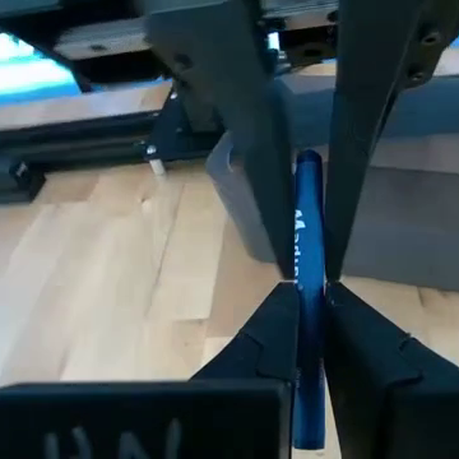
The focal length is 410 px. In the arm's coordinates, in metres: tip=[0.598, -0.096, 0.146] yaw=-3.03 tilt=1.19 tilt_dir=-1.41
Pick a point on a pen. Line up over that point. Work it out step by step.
Pen: pixel (306, 286)
Going straight down, the gripper lands: below the image
Gap right in the image ~ -0.001 m
Gap up in the image ~ -0.001 m
Image right, in the arm's axes = (cos(yaw), sin(yaw)) = (cos(-3.03), sin(-3.03)) = (-0.994, -0.111)
Image up, in the arm's axes = (-sin(yaw), cos(yaw)) = (0.111, -0.994)
Move = gap right * image right + gap up * image up = -0.001 * (-0.994, -0.111) + (-0.001) * (0.111, -0.994) = (0.001, 0.001) m
Target = tip + move = (0.598, -0.096) + (0.001, 0.001) = (0.599, -0.095) m
Length of the move = sqrt(0.001**2 + 0.001**2) = 0.001 m
Lined up before moving (within 0.02 m)? 0.001 < 0.02, so yes
